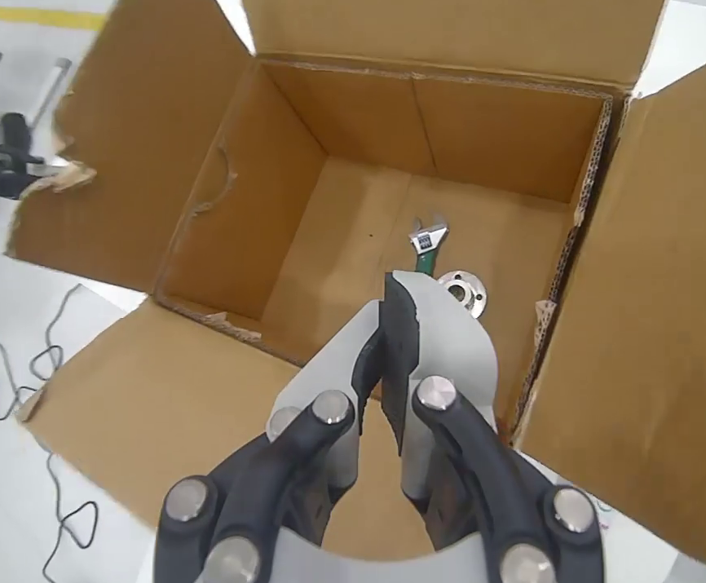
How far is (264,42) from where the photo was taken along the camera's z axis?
1.096 feet

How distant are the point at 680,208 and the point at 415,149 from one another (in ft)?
0.88

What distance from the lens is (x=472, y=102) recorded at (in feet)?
0.95

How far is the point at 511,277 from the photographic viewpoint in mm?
387

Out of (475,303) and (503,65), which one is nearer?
(503,65)

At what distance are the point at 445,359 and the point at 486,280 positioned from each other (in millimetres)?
321

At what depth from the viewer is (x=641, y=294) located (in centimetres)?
16.4

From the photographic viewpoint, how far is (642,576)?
0.28 meters

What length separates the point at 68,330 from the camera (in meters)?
1.46

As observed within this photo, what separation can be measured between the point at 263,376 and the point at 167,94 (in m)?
0.21

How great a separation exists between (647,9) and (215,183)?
32.6 cm

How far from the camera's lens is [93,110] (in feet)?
0.81

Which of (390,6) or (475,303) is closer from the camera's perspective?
(390,6)

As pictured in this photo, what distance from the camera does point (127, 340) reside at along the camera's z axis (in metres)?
0.30

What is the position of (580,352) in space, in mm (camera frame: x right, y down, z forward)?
(117, 32, 192)

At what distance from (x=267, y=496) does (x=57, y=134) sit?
262 millimetres

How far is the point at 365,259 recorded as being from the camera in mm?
453

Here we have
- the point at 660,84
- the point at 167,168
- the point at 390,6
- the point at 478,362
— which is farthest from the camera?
the point at 660,84

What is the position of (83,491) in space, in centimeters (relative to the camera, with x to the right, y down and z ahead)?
(-89.1, 65.6, 130.5)

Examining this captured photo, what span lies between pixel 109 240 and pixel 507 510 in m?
0.30

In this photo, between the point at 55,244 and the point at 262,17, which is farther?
the point at 262,17

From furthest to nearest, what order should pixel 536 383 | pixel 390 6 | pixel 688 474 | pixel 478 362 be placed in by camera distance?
pixel 390 6
pixel 536 383
pixel 688 474
pixel 478 362

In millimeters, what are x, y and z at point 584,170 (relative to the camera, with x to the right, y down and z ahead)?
(153, -81, 248)
